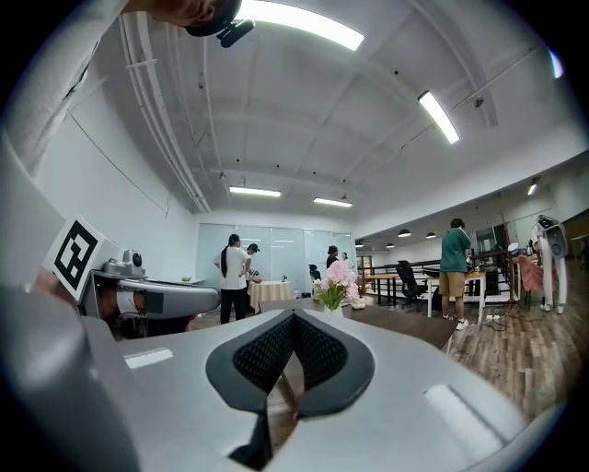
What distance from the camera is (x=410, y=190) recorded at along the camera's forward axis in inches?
116.47

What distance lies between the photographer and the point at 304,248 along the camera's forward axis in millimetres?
4372

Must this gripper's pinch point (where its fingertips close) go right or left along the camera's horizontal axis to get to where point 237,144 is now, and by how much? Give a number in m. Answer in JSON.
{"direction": "left", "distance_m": 1.265}

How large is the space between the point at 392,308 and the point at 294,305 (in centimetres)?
269.2

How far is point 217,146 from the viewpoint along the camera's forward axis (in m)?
2.543

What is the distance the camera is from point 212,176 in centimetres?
325.7

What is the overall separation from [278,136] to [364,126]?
179.3 cm

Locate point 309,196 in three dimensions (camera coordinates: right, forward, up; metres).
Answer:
(0.481, 4.670, 1.473)

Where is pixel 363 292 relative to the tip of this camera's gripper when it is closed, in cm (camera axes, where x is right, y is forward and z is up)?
(48.3, 78.9, -32.3)

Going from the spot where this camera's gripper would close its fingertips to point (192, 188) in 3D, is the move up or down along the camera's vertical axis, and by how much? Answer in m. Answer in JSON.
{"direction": "up", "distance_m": 1.138}

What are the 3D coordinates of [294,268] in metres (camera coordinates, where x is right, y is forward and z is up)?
(-0.051, 4.120, -0.877)

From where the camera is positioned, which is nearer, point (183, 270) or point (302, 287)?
point (183, 270)

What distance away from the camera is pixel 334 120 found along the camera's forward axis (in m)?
2.133

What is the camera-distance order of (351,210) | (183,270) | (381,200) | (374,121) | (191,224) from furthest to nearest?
(351,210) > (381,200) > (191,224) > (183,270) > (374,121)

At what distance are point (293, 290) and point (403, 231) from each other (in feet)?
14.194

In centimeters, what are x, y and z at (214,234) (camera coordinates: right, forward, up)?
(-229.5, 362.9, 13.9)

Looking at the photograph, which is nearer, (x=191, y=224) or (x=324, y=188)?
(x=191, y=224)

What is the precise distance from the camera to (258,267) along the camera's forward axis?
3793 millimetres

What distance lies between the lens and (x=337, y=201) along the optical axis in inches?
142.00

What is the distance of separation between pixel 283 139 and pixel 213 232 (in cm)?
302.2

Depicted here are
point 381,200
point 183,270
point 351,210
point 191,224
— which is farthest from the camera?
point 351,210

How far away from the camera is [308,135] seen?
250.9 cm

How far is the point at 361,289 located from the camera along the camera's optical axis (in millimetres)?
892

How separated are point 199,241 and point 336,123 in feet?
14.352

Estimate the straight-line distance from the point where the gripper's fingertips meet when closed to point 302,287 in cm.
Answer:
420.3

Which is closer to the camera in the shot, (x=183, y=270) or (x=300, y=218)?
(x=183, y=270)

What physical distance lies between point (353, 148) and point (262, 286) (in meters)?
3.733
